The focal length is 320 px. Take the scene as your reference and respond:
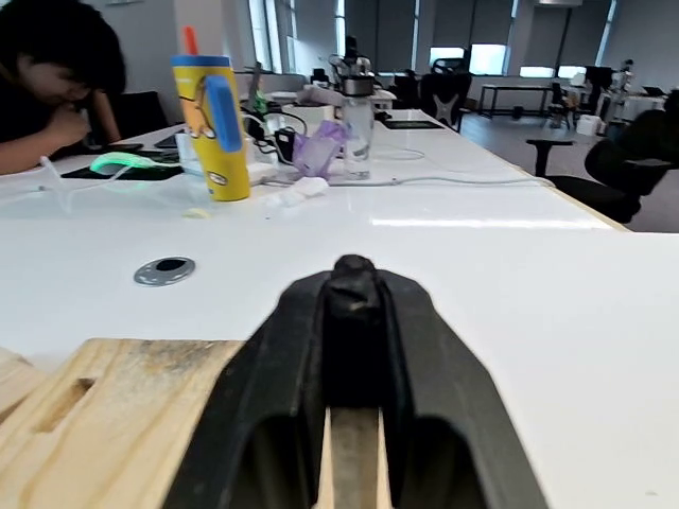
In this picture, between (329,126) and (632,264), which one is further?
(329,126)

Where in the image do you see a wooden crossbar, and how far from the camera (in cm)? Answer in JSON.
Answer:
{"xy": [352, 450], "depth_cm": 8.3}

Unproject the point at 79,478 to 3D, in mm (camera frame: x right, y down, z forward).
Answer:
(-111, 88, 134)

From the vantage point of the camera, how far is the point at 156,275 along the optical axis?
31.5 cm

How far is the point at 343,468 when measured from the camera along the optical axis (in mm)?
86

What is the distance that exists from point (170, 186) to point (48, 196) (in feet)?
0.589

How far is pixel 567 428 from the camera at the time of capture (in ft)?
0.590

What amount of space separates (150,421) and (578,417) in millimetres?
232

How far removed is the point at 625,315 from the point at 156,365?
1.164 ft

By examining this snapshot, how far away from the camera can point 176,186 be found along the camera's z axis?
0.578 m

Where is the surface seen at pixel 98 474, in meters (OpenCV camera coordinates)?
(-0.105, 0.087, 0.136)

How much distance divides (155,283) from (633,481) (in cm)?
36.4

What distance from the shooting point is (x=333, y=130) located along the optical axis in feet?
2.022

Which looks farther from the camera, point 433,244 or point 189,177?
point 189,177

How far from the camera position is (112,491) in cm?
13.0

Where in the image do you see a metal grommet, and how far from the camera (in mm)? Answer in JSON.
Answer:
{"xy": [162, 270], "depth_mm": 322}

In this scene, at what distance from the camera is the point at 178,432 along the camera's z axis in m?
0.153

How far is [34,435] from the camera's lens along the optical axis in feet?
0.487

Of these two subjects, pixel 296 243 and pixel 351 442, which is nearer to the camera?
pixel 351 442
